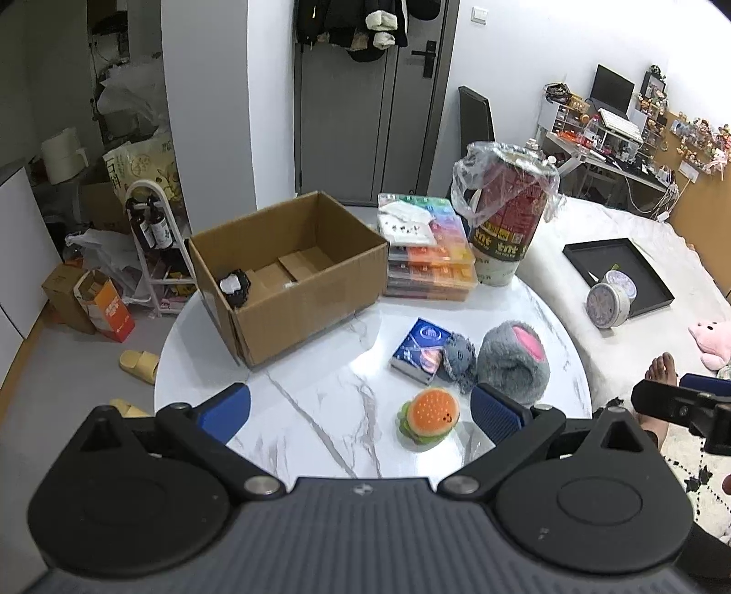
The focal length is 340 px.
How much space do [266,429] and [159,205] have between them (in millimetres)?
927

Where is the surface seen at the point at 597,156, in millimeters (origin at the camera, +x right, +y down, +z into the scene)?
(1216, -765, 1315)

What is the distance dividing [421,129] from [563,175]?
83.0 centimetres

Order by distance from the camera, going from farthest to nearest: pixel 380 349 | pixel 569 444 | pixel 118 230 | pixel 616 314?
pixel 118 230
pixel 616 314
pixel 380 349
pixel 569 444

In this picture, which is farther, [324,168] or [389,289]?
[324,168]

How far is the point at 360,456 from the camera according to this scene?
0.315 meters

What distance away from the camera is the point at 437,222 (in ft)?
1.704

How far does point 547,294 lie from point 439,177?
121.8 cm

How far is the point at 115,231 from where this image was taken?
1.231 meters

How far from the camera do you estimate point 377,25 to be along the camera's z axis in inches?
41.93

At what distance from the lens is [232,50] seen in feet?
2.117

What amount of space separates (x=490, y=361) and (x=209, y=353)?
1.080 feet

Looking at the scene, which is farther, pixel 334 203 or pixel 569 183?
pixel 569 183

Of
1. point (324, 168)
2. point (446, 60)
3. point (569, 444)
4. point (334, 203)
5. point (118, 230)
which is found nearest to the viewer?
point (569, 444)

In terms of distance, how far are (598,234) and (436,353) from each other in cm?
130.7

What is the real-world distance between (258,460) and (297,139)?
181.6cm

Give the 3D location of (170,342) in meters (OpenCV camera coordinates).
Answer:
(-0.249, 0.048, 0.390)

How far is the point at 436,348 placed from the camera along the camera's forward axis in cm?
39.0

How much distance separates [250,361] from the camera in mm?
352

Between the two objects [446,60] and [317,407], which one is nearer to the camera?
[317,407]

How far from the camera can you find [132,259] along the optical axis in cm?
113.4

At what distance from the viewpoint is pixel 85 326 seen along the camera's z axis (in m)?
1.116

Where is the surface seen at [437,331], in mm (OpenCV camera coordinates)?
(94, 31, 411)
